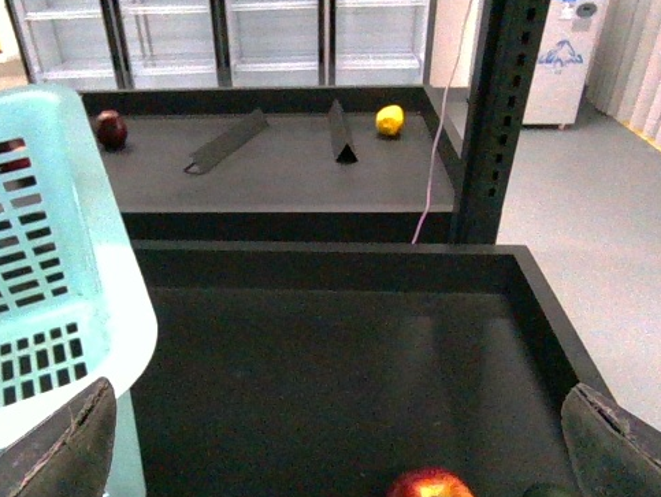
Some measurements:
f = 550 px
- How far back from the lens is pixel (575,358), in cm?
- I'd say 61.4 cm.
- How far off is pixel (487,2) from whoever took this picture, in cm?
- Roughly 67.4 cm.
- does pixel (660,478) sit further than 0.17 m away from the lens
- no
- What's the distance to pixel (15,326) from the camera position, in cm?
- I'd estimate 44.3 cm.
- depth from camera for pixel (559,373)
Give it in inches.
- 24.8 in or so.
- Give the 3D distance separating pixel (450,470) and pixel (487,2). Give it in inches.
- Estimated: 21.1 in.
